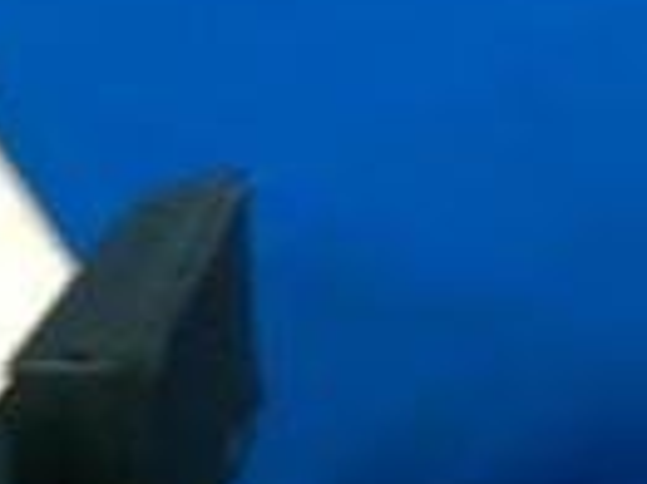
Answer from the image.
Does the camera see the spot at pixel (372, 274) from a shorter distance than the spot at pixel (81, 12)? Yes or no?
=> yes
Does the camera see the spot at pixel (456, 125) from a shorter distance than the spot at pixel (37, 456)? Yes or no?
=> no
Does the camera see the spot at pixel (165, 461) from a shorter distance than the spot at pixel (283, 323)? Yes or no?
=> yes
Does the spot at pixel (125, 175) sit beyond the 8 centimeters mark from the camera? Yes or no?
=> yes
